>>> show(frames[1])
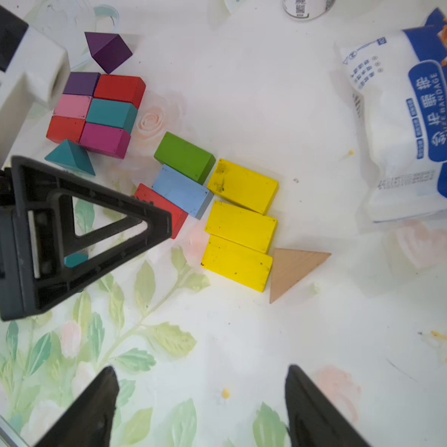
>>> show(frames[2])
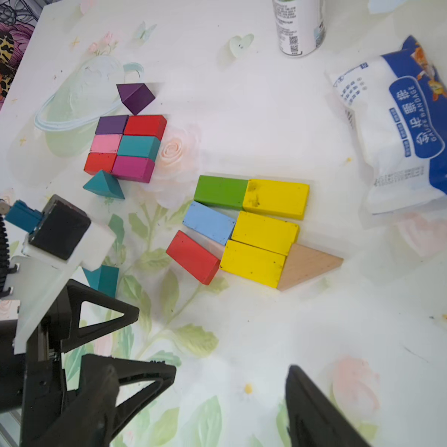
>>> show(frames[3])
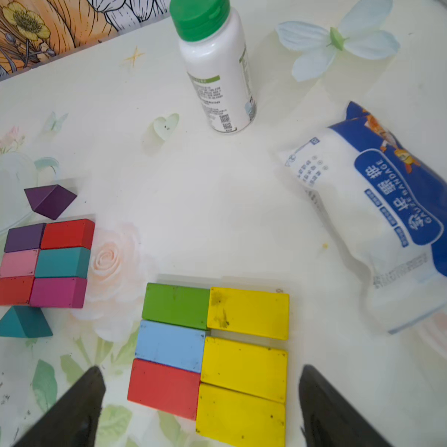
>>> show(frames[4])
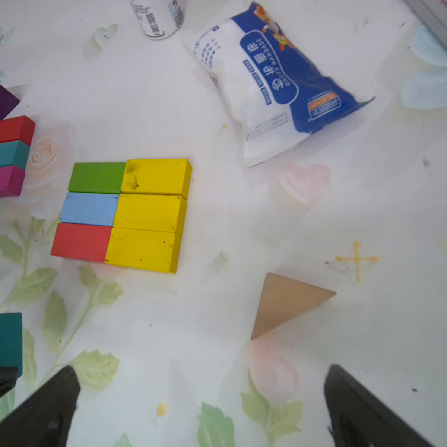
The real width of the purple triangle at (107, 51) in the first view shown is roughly 4 cm.
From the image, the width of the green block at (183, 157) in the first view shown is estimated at 3 cm.
